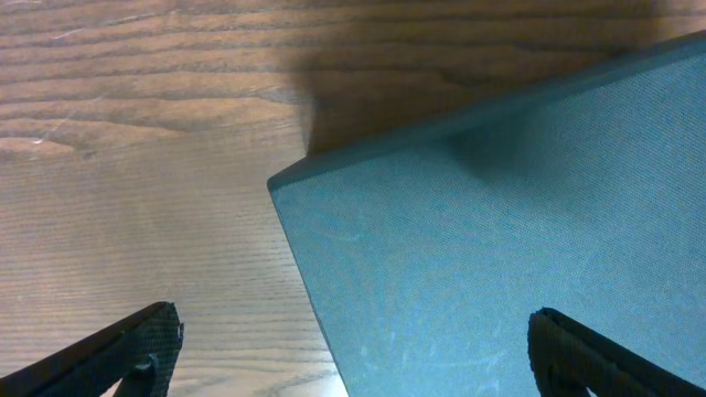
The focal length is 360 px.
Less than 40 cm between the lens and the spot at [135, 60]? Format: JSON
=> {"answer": true}
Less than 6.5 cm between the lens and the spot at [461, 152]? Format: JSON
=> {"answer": false}
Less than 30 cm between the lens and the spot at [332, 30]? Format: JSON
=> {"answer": true}
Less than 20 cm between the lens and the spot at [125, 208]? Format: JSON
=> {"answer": false}
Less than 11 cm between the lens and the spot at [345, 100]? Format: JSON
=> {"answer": false}
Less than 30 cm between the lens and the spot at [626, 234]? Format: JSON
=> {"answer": true}
